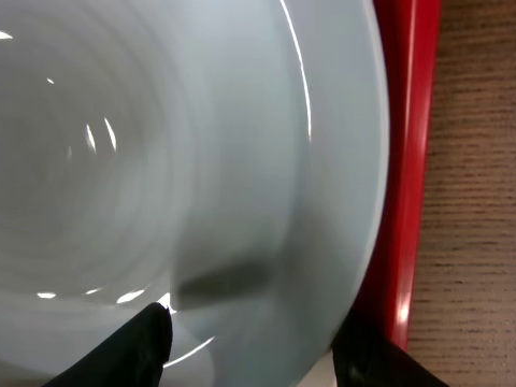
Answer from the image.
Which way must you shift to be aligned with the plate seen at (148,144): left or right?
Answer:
Left.
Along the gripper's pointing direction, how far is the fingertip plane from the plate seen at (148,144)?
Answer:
18 millimetres.
